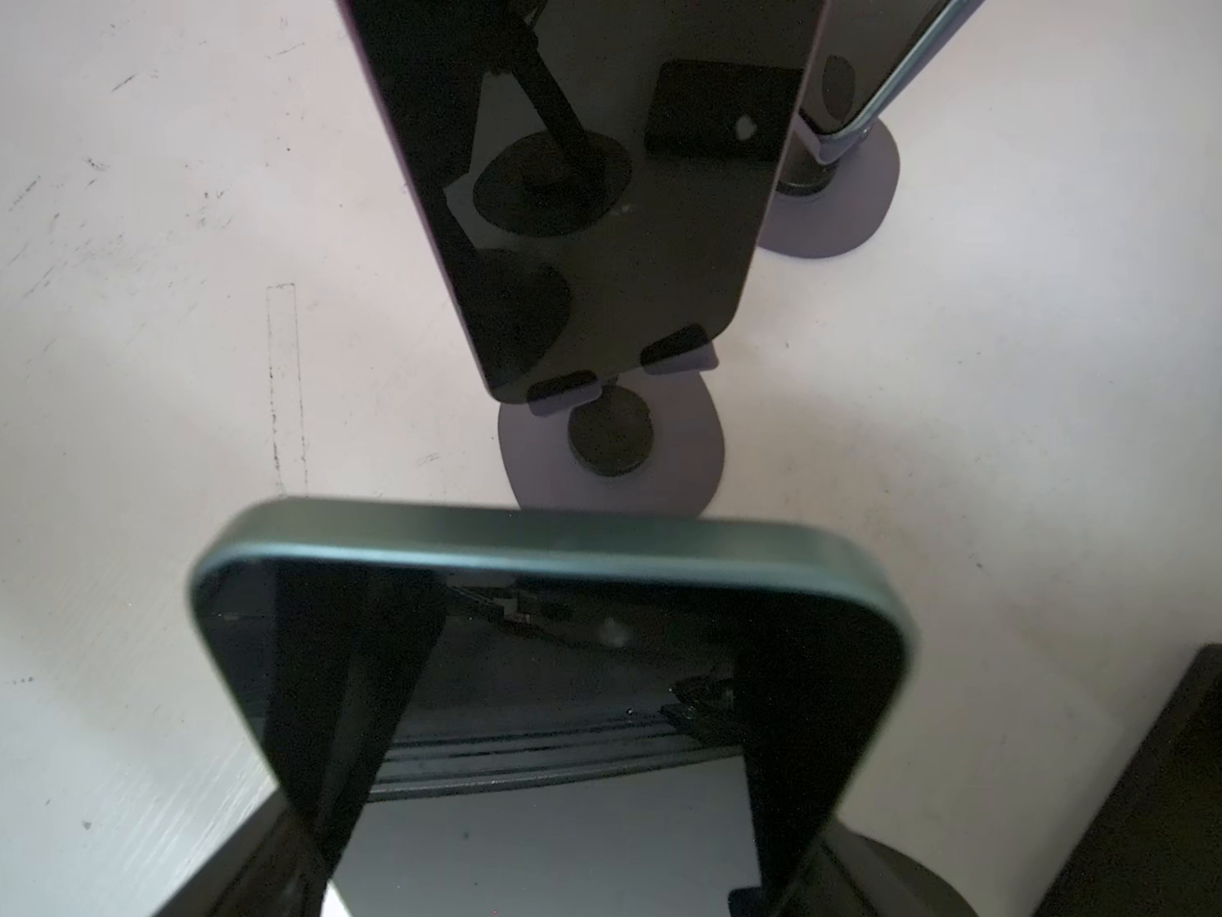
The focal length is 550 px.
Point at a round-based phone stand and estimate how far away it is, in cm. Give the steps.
Position in the image: (631, 455)
Opposite edges: (498, 441), (723, 444)
Apparent span = √((723 - 498)² + (444 - 441)²) = 225 px
Actual span ≈ 8.5 cm
Depth = focal length × actual span / apparent span = 550 × 8.5 / 225 = 20.8 cm
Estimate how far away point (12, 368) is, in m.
0.233
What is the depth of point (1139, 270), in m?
0.219
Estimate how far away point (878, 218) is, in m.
0.230
